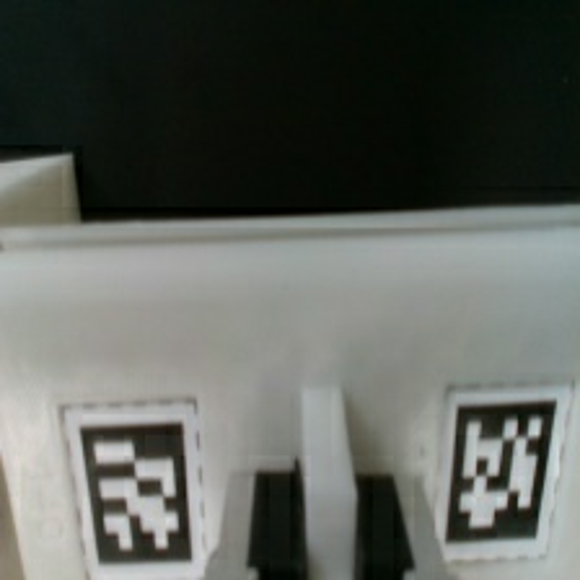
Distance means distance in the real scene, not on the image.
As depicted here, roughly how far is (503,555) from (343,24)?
0.333 ft

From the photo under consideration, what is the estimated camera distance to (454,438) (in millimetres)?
113

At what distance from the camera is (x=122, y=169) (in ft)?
0.430

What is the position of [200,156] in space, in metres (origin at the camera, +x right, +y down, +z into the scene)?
(-0.030, -0.023, 0.131)

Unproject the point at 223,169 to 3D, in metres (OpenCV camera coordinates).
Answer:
(-0.023, -0.021, 0.132)

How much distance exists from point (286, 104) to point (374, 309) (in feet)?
0.161

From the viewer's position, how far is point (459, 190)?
0.446 ft

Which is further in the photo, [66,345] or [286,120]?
[286,120]

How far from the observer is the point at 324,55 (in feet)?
0.417

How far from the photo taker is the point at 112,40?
0.407 ft

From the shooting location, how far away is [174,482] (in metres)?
0.113

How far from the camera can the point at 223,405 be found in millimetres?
109

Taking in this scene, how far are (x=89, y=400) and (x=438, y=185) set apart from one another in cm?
11.1

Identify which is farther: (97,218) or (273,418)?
(97,218)

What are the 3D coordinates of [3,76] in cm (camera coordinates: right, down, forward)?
(-8.9, -3.6, 12.5)

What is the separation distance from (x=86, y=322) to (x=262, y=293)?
4.4 cm

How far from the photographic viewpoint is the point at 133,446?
111 mm

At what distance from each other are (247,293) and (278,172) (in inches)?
1.50

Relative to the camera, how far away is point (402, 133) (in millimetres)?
132

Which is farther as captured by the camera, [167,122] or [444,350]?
[167,122]

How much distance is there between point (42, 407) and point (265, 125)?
77 millimetres
